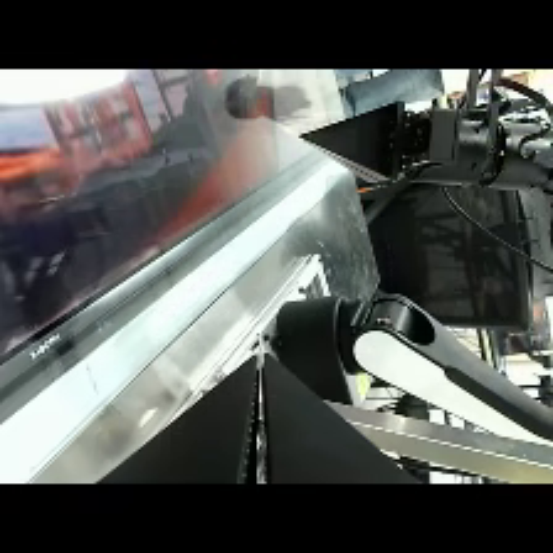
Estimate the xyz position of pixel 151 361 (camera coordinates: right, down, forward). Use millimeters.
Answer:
(-86, 62, 483)

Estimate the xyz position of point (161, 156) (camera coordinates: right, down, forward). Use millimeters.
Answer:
(-90, -121, 556)

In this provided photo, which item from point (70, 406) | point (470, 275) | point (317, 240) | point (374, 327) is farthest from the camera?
point (470, 275)

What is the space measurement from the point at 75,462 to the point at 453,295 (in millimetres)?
1256

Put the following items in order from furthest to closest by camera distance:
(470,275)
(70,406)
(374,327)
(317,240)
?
1. (470,275)
2. (317,240)
3. (374,327)
4. (70,406)

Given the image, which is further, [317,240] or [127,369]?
[317,240]

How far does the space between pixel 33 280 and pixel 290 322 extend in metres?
0.317

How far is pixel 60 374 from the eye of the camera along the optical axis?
399mm

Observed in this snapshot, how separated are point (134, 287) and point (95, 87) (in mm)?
166

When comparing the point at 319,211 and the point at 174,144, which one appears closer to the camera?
the point at 174,144

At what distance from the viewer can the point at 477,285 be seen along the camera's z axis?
1.450 metres

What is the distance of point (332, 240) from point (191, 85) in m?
0.393

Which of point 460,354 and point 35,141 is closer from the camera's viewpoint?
point 35,141

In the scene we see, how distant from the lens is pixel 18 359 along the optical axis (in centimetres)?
37.3

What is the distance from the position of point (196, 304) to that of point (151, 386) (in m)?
0.103

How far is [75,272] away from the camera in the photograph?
17.01 inches

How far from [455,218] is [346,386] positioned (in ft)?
3.209

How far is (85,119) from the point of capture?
46.6 centimetres

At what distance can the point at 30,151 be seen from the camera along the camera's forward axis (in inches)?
16.16

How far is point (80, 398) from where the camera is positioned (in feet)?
1.338

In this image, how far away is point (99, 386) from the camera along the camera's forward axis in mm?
426

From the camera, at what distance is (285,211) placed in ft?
2.545

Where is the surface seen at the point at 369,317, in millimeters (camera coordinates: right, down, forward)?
(115, 33, 614)
